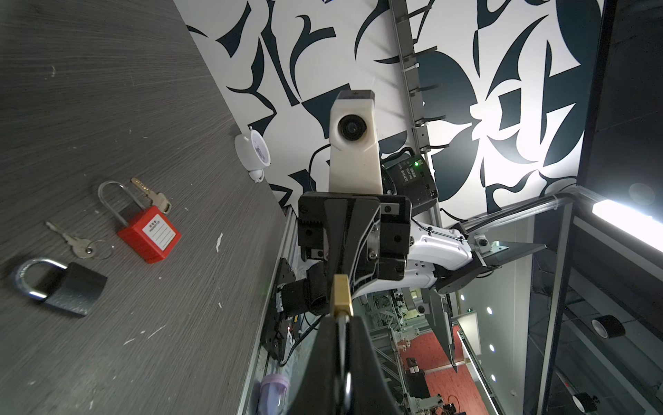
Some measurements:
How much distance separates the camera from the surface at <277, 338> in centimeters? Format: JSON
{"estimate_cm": 42.6}

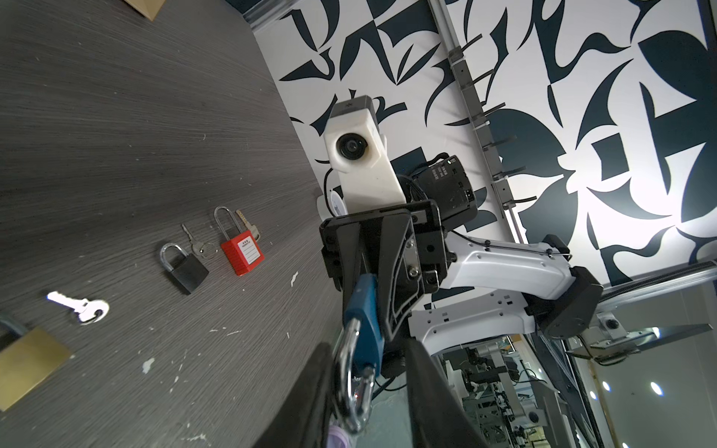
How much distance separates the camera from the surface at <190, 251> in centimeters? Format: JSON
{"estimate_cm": 28.1}

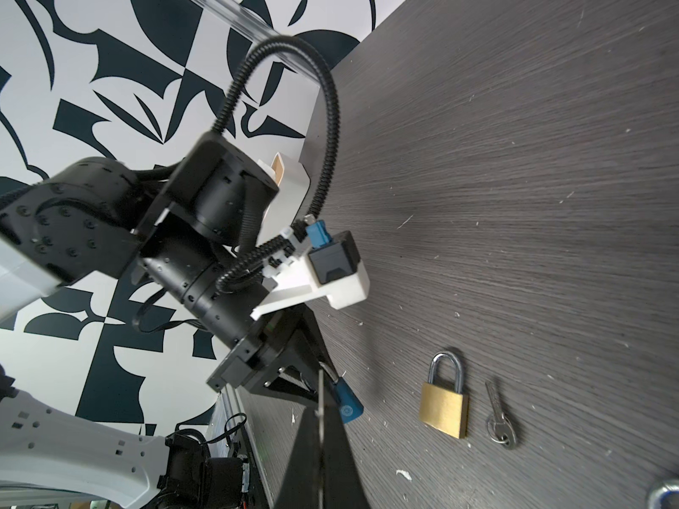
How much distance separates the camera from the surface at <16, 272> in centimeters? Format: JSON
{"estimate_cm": 17.9}

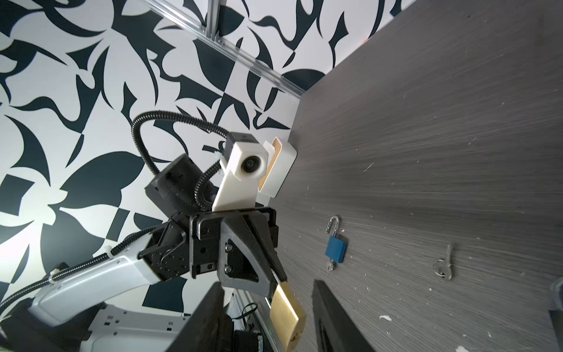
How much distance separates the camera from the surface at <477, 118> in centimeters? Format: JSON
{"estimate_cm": 23.1}

